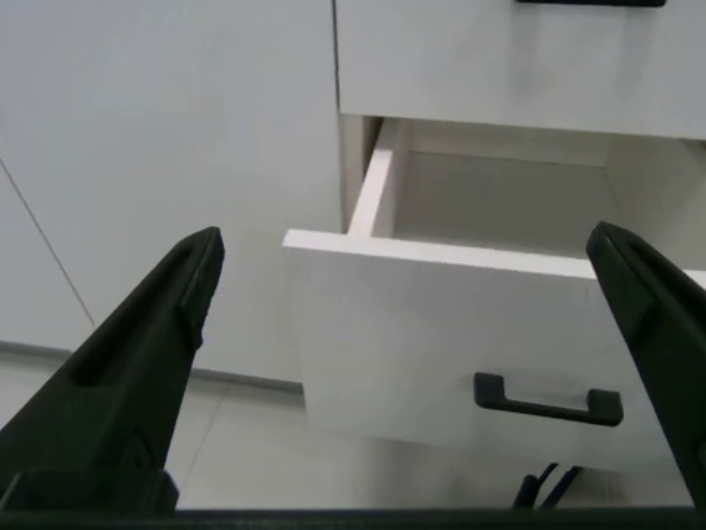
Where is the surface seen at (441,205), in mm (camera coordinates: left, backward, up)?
(-117, -622, 77)

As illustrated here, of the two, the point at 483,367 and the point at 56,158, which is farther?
the point at 56,158

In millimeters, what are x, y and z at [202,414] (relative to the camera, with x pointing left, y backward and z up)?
(242, -780, -242)

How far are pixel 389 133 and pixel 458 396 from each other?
0.854ft

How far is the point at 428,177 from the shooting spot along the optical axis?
65.7 cm

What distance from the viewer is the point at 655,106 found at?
1.262 ft

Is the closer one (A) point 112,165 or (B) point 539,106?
(B) point 539,106

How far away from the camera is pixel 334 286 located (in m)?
0.317

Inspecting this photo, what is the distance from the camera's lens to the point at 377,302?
12.55 inches

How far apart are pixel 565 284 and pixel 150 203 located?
1.462 feet

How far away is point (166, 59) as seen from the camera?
1.431 ft

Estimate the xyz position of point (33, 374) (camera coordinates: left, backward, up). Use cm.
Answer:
(54.9, -84.3, -18.9)

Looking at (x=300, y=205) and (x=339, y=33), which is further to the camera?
(x=300, y=205)

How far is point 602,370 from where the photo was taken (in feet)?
1.049

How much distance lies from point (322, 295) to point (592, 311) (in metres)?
0.172

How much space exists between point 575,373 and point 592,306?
0.216 feet

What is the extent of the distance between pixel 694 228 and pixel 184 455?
730mm

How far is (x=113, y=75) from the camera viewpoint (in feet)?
1.496

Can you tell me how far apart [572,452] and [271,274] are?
369 mm

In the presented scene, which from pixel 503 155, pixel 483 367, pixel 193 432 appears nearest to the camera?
pixel 483 367

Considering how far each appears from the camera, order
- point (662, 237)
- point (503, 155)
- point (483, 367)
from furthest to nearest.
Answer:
point (503, 155), point (662, 237), point (483, 367)

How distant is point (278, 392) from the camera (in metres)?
0.799

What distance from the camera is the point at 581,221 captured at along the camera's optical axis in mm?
596
